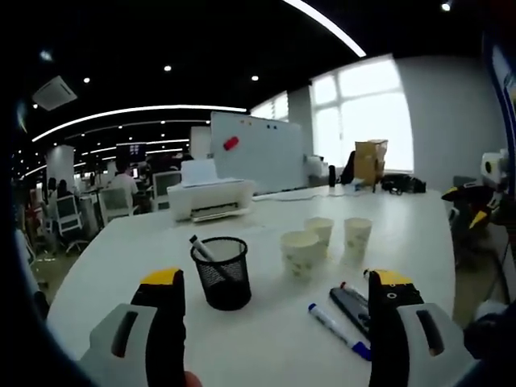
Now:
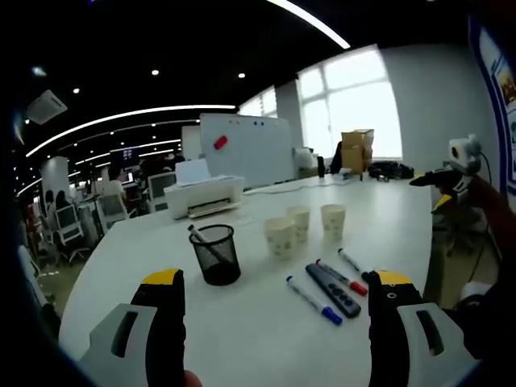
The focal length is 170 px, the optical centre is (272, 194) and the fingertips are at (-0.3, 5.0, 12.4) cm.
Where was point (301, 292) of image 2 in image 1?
[327, 324]
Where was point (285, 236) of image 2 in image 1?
[307, 254]
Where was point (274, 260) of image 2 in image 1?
[291, 281]
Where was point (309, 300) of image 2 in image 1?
[337, 334]
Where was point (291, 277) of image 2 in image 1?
[314, 305]
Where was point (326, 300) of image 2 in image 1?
[356, 334]
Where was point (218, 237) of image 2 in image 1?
[229, 255]
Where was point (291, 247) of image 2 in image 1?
[312, 267]
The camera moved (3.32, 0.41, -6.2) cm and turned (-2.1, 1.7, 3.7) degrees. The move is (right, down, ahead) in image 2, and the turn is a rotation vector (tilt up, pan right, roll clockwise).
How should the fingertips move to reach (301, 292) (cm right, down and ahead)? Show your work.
In image 1: (327, 324)
Lens distortion: too large to triangulate
Depth by eye ≈ 24.5 cm
Right of the camera ≈ 4.7 cm
Down from the camera ≈ 16.2 cm
From the fingertips = (right, down, depth) - fingertips = (4.7, 16.2, 24.5) - (-0.3, 5.0, 12.4) = (5.0, 11.2, 12.1) cm
Between the fingers? no
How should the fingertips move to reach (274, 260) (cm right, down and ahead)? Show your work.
In image 1: (291, 281)
Lens distortion: too large to triangulate
Depth by eye ≈ 36.2 cm
Right of the camera ≈ 0.4 cm
Down from the camera ≈ 15.0 cm
From the fingertips = (right, down, depth) - fingertips = (0.4, 15.0, 36.2) - (-0.3, 5.0, 12.4) = (0.7, 10.0, 23.8) cm
Between the fingers? no
